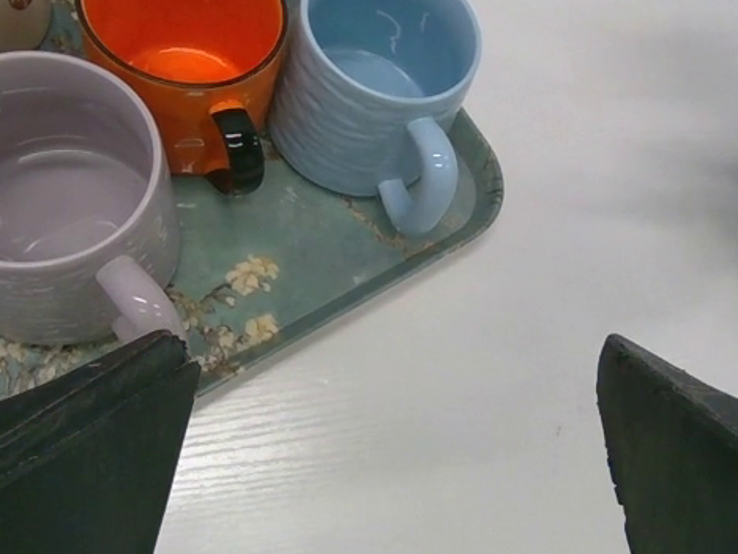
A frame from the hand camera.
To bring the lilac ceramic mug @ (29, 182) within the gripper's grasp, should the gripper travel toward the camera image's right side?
No
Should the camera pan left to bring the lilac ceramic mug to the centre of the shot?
Yes
